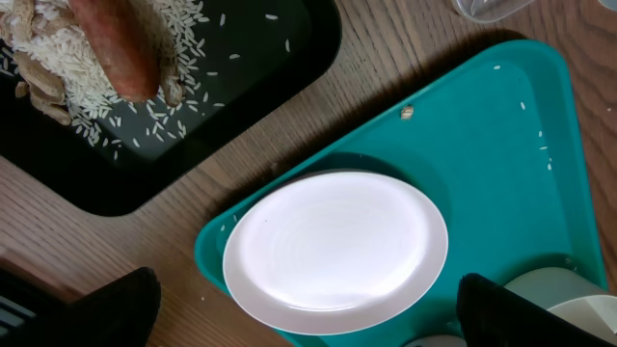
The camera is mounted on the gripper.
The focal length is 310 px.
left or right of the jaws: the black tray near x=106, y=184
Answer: left
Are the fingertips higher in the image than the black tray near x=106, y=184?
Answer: no
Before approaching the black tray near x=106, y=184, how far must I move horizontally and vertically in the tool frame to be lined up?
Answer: 13.5 cm left, 2.5 cm down
